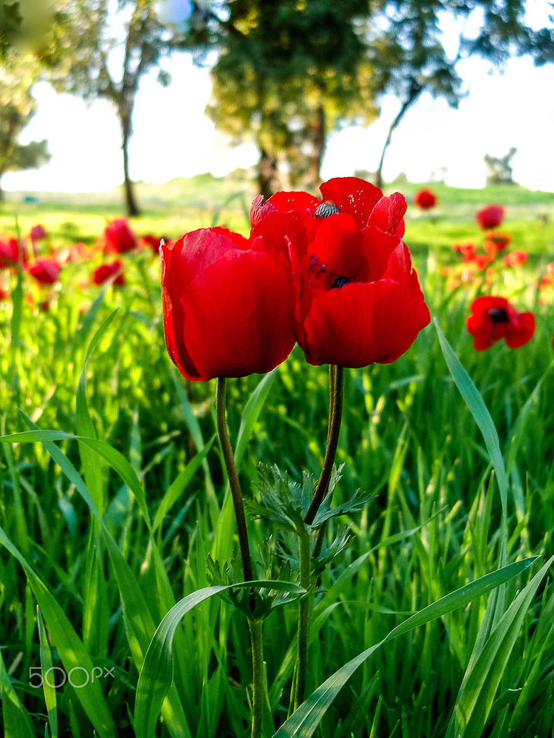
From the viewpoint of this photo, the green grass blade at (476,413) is 35.0 centimeters away.
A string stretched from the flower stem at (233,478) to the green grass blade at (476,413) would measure 11.2 centimeters.
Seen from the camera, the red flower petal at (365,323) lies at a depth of 28.4 centimeters.
